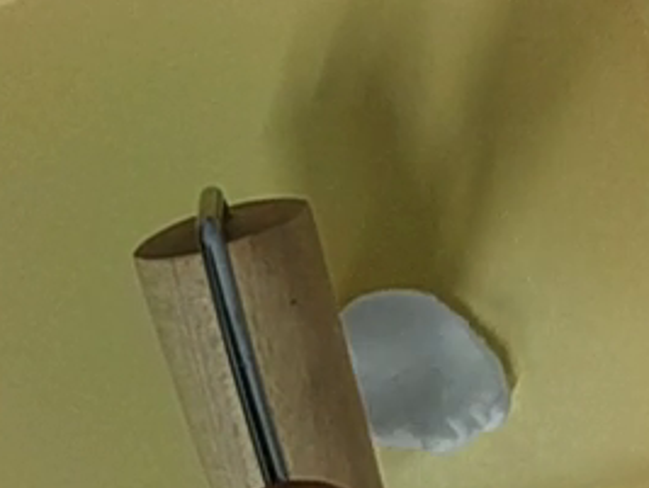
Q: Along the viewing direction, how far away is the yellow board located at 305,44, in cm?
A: approximately 24.7 centimetres
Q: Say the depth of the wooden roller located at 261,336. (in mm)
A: approximately 160 millimetres
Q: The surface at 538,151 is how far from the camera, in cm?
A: approximately 23.2 centimetres
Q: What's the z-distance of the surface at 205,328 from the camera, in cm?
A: approximately 16.0 centimetres
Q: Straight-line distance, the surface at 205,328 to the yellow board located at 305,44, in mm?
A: approximately 117 millimetres
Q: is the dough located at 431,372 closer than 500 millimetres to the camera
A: yes
